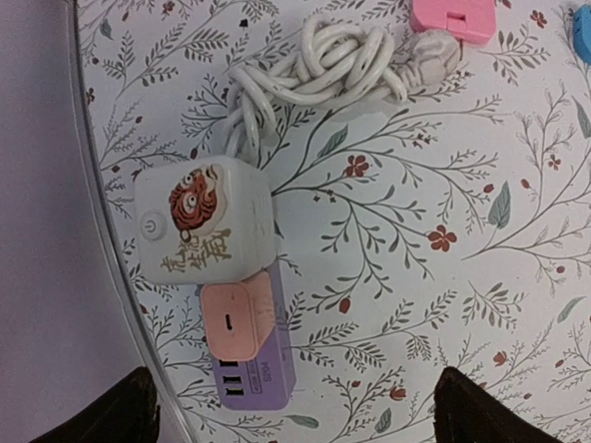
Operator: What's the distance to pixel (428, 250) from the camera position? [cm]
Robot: 21.6 cm
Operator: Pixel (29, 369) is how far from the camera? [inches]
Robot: 6.7 in
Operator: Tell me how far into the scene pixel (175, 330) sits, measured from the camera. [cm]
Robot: 24.4 cm
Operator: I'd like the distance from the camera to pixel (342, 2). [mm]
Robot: 223 mm
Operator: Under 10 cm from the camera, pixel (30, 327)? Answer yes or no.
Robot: no
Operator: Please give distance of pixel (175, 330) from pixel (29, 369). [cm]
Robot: 11.8 cm
